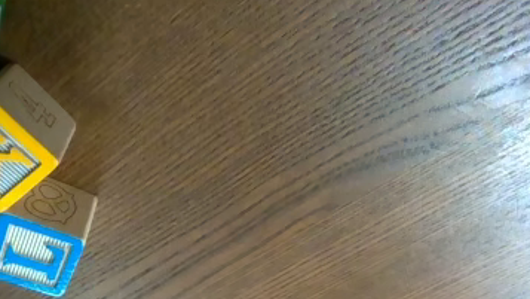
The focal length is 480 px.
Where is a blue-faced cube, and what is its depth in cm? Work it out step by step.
Location: (37, 244)
Opposite edges: (23, 285), (58, 181)
Size in pixels = √((58 − 23)² + (285 − 181)²) = 110 px
Actual size ≈ 4.1 cm
Depth = focal length × actual size ÷ size in pixels = 480 × 4.1 ÷ 110 = 17.9 cm
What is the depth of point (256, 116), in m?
0.176
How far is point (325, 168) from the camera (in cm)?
19.0
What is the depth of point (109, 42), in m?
0.158
